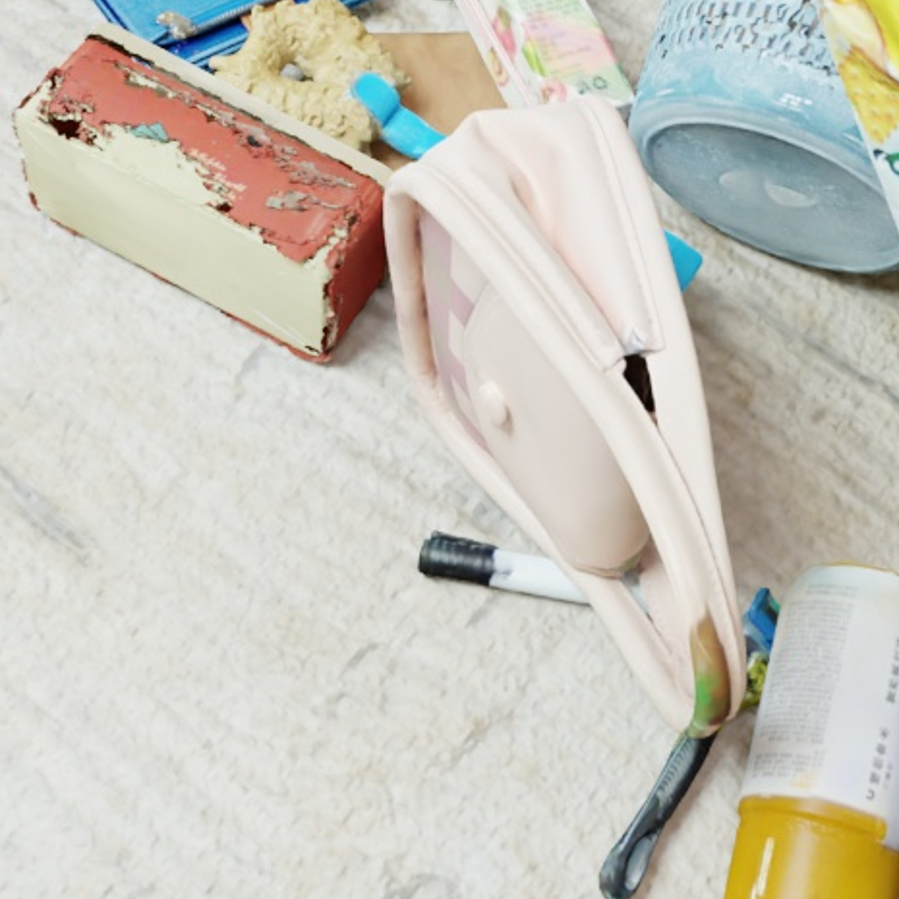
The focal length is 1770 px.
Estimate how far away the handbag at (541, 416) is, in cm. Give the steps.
Endpoints: (549, 104), (687, 733)
Actual size ~ 25.1 cm
Size in the image = sqrt((687 - 549)**2 + (733 - 104)**2) = 644 px
Distance = focal length * actual size / size in the image = 1770 * 25.1 / 644 = 69.0 cm
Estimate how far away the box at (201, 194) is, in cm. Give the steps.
Endpoints: (30, 93), (382, 280)
Actual size ~ 17.9 cm
Size in the image = sqrt((382 - 30)**2 + (280 - 93)**2) = 399 px
Distance = focal length * actual size / size in the image = 1770 * 17.9 / 399 = 79.4 cm
